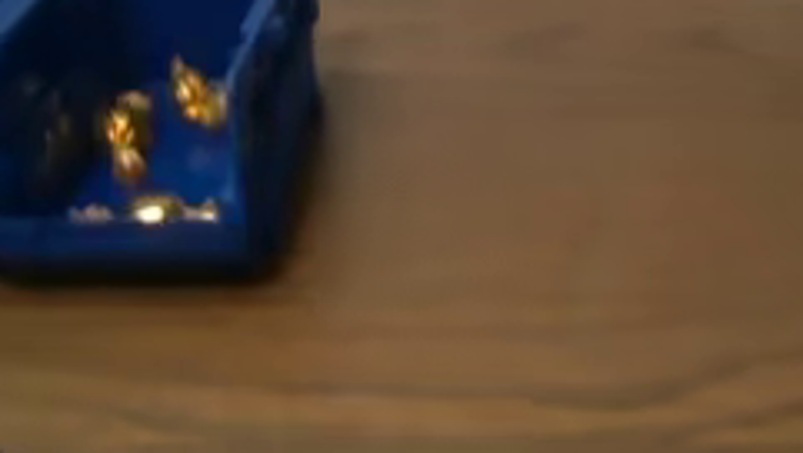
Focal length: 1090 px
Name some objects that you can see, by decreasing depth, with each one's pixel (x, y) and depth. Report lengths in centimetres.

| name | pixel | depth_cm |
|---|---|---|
| gold wrapped candy | [198, 98] | 47.1 |
| gold wrapped candy | [151, 208] | 40.3 |

